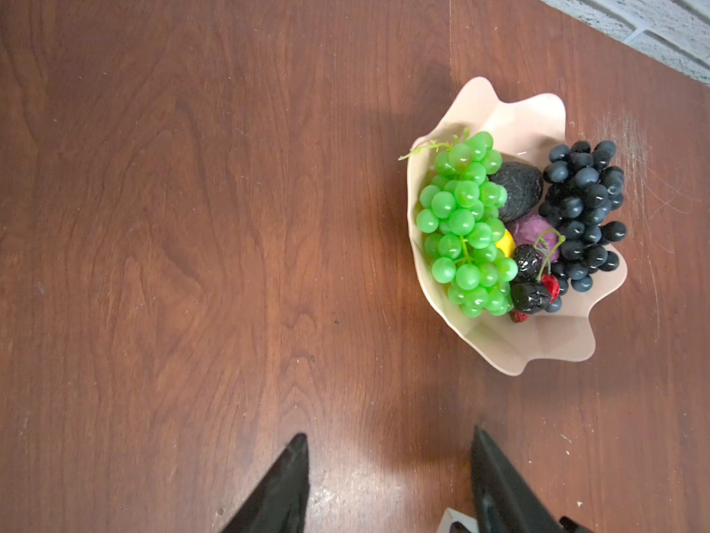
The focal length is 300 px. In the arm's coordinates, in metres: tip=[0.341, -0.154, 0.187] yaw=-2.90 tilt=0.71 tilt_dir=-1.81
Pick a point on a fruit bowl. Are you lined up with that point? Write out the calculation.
Fruit bowl: pixel (524, 125)
Going straight down, the gripper lands at: (314, 368)
Error right in the image ~ 0.195 m
Error up in the image ~ 0.218 m
Image right, in the arm's axes = (cos(yaw), sin(yaw)) = (cos(-2.90), sin(-2.90)) = (-0.971, -0.239)
Image up, in the arm's axes = (-sin(yaw), cos(yaw)) = (0.239, -0.971)
Move = error right * image right + error up * image up = 0.195 * (-0.971, -0.239) + 0.218 * (0.239, -0.971) = (-0.137, -0.258) m
Goal = tip + move = (0.341, -0.154) + (-0.137, -0.258) = (0.204, -0.412) m
Distance to move = sqrt((-0.137)**2 + (-0.258)**2) = 0.292 m
Lined up (within 0.02 m)? 0.292 >= 0.02, so no
